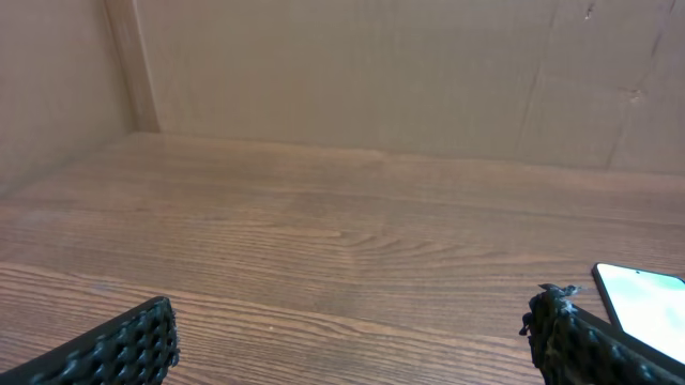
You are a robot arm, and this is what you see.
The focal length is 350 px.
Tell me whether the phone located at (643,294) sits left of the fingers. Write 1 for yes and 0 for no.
0
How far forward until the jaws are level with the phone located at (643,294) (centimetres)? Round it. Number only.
17
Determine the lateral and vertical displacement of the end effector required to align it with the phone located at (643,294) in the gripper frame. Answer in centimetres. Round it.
right: 28 and down: 15
